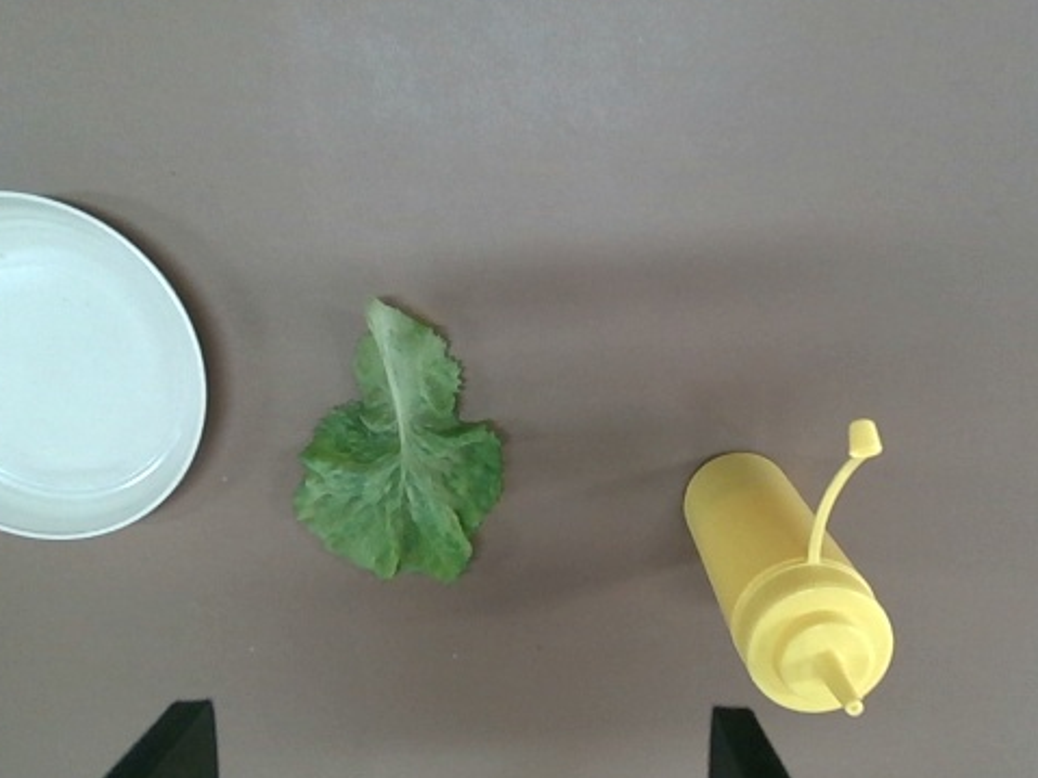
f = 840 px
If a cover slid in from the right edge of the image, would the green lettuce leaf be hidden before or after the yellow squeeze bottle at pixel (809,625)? after
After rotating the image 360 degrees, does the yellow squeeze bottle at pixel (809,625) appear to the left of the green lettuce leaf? no
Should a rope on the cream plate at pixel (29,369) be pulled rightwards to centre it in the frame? yes
